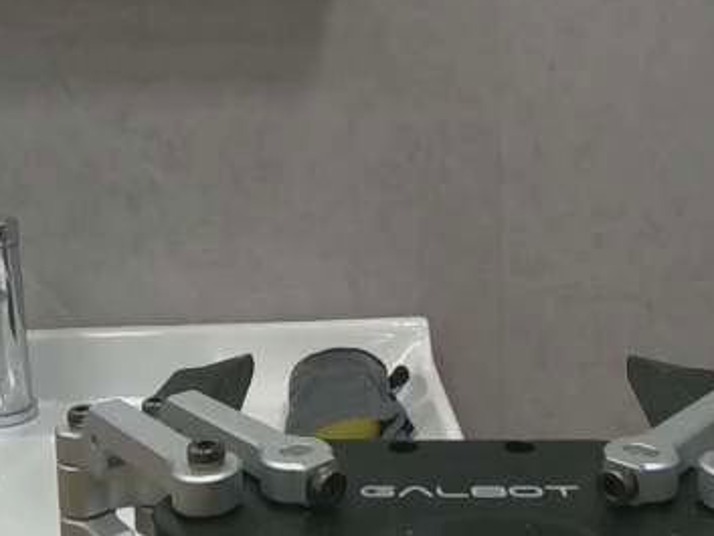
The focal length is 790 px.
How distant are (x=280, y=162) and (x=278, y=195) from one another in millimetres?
33

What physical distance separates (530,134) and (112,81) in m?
0.433

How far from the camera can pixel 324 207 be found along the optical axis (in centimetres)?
82.4

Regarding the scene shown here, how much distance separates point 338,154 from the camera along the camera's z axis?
81.6 centimetres

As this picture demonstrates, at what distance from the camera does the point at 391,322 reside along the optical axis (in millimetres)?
820

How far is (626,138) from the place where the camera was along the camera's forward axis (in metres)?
0.825

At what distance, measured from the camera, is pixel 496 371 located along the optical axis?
0.863 meters

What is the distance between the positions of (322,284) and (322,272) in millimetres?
13

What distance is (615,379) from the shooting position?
0.868 m

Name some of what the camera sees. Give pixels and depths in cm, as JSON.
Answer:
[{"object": "towel", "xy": [342, 393], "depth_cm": 67.3}]

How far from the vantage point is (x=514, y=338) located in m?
0.858

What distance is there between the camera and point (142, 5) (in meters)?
0.784

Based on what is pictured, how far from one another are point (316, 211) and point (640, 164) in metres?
0.350

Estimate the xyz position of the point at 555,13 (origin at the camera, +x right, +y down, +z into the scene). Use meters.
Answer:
(0.208, -0.268, 0.800)

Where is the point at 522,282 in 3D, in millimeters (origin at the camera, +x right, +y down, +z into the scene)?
(178, 15, 849)
